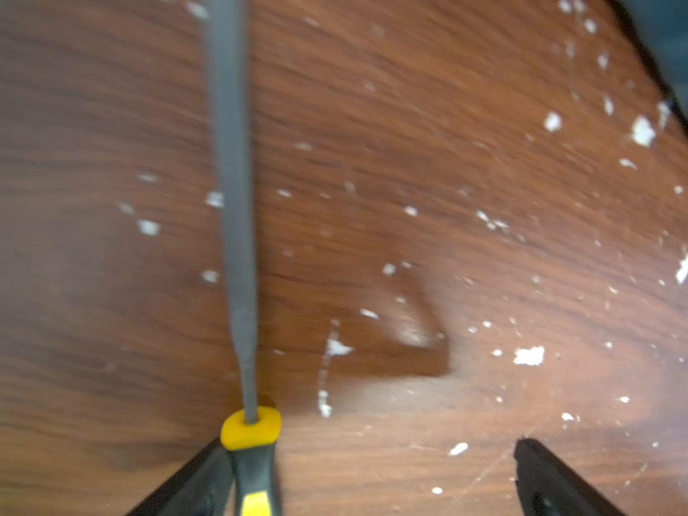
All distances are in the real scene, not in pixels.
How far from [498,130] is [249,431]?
116 mm

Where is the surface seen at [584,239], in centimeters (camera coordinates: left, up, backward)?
(-9.1, 0.6, -10.2)

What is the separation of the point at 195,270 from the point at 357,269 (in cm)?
4.5

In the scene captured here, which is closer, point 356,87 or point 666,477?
point 356,87

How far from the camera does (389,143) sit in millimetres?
83

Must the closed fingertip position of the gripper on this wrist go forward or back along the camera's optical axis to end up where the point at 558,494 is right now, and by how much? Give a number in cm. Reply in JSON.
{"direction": "back", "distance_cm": 3.4}

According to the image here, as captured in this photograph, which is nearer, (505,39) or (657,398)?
(505,39)

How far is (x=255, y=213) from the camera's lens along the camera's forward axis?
0.082m

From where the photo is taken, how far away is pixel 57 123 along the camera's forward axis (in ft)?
0.233

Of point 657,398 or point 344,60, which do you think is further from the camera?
point 657,398

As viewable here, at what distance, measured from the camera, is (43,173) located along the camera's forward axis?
0.073m

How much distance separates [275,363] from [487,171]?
8.8 centimetres

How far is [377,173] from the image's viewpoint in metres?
0.084

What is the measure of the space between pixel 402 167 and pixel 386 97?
1.7 centimetres

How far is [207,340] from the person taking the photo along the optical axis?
87mm

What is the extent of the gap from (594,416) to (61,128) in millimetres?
220

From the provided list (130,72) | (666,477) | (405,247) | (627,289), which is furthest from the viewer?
(666,477)

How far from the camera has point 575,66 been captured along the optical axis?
0.282 feet

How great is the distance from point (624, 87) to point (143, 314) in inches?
6.33

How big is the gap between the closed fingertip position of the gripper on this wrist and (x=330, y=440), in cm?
2.0

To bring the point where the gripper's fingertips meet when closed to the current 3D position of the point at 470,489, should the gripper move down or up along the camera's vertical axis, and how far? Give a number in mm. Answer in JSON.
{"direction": "down", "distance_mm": 46}

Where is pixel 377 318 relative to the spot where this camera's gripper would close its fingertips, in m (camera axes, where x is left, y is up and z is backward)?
(-0.003, 0.038, -0.004)

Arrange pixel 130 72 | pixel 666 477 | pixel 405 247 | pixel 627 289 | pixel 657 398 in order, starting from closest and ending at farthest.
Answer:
1. pixel 130 72
2. pixel 405 247
3. pixel 627 289
4. pixel 657 398
5. pixel 666 477

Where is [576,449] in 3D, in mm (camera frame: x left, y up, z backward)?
(-122, -93, -134)

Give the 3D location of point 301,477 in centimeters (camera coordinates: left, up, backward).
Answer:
(1.6, -7.8, -10.6)

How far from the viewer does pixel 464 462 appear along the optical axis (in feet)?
0.395

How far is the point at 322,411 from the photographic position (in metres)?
0.101
